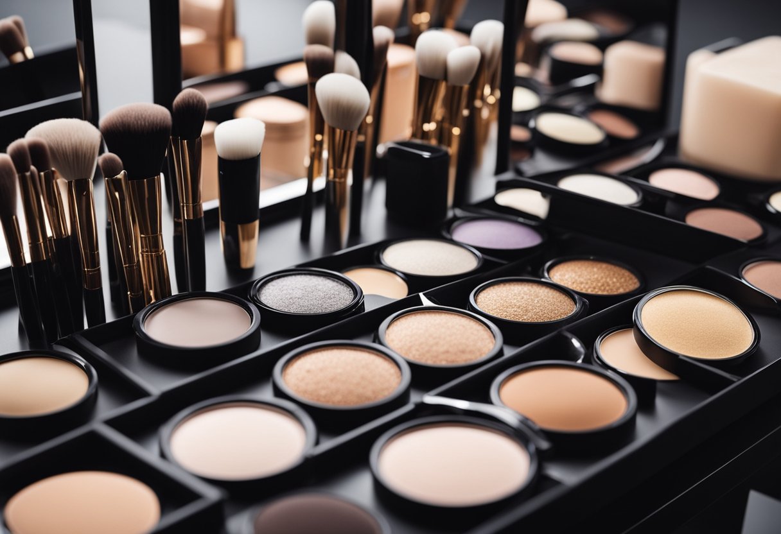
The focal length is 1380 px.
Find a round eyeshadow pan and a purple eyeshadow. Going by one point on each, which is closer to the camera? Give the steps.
Round eyeshadow pan: at (453, 465), depth ≈ 55.8 cm
Purple eyeshadow: at (496, 234), depth ≈ 76.4 cm
Compare the depths: 55.8 < 76.4
Closer: round eyeshadow pan
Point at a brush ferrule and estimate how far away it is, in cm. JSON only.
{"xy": [85, 230], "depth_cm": 62.1}
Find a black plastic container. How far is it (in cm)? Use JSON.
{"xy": [197, 352], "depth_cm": 61.0}
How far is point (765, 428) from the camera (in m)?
0.643
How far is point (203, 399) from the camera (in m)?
0.600
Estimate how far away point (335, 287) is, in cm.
68.2
